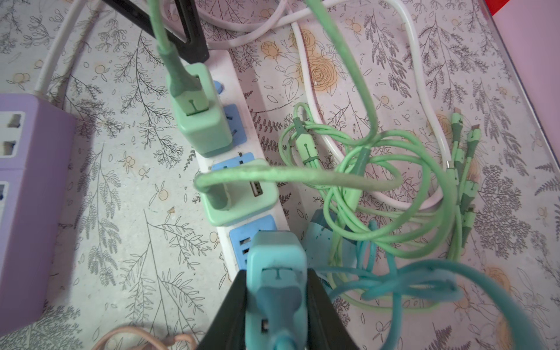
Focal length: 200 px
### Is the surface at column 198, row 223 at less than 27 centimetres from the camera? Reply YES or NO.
YES

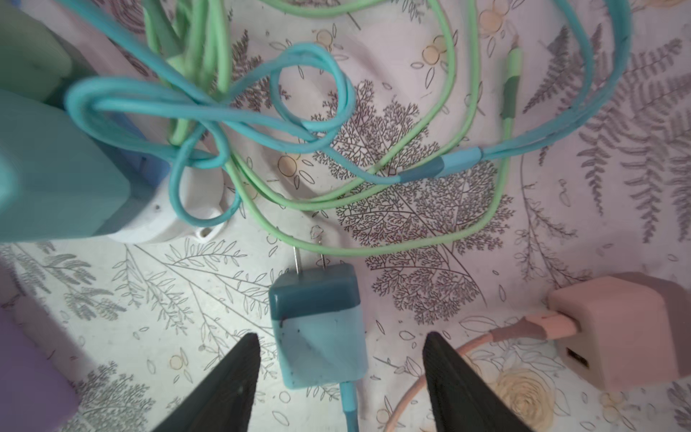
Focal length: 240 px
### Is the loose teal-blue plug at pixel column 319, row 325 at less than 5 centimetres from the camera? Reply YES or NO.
NO

